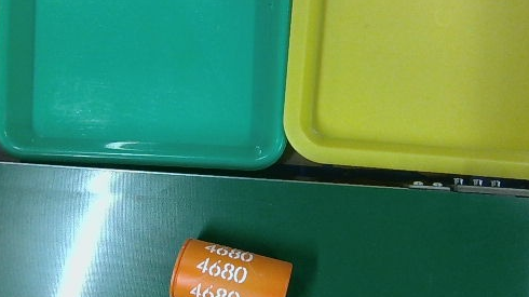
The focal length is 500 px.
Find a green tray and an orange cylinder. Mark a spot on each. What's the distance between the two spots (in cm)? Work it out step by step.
Green tray: at (141, 39), depth ≈ 44.8 cm
Orange cylinder: at (216, 277), depth ≈ 36.3 cm
Offset across the image ≈ 21.2 cm
Depth offset = 44.8 - 36.3 = 8.5 cm
Straight-line distance = sqrt(offset across the image^2 + depth offset^2) = sqrt(21.2^2 + 8.5^2) = 22.8 cm
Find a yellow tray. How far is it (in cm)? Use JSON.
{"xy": [448, 48], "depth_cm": 44.3}
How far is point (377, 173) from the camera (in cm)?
44.9
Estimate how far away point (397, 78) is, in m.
0.445
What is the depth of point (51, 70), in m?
0.451
